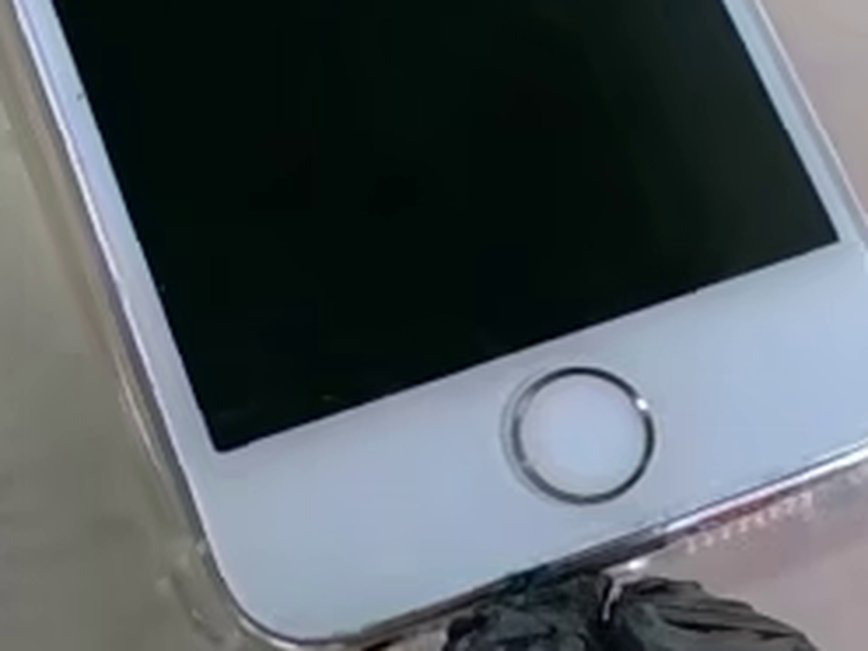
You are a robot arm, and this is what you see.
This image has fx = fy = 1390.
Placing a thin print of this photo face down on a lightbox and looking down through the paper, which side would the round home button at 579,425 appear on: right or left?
Left.

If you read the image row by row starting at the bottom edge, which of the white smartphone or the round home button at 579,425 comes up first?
The round home button.

